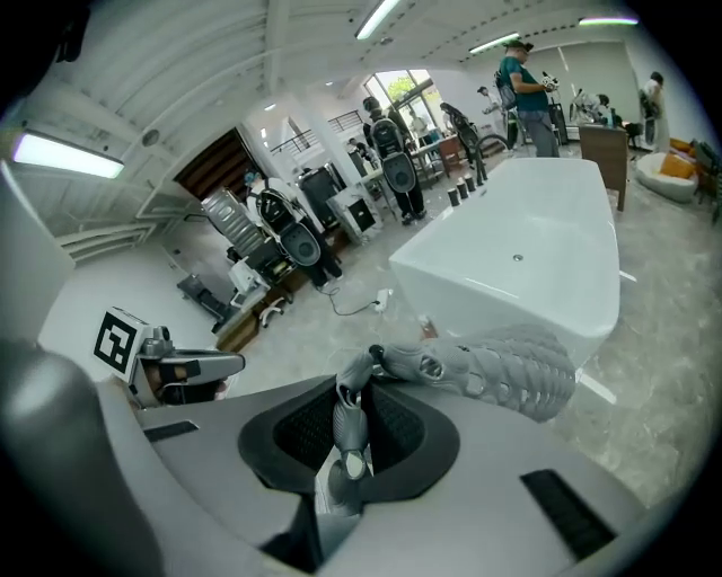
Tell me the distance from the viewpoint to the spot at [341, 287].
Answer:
1949 mm
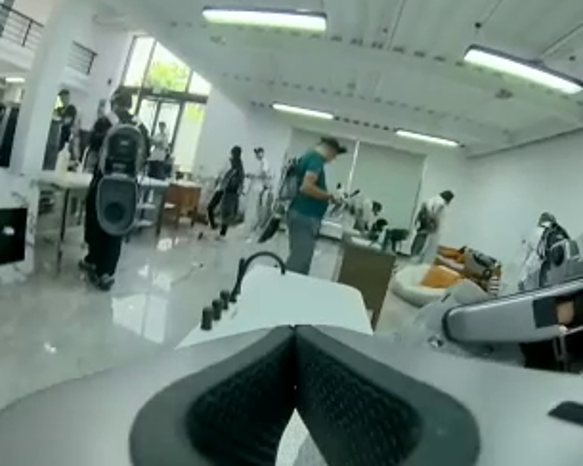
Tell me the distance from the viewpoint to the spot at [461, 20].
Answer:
1955 mm
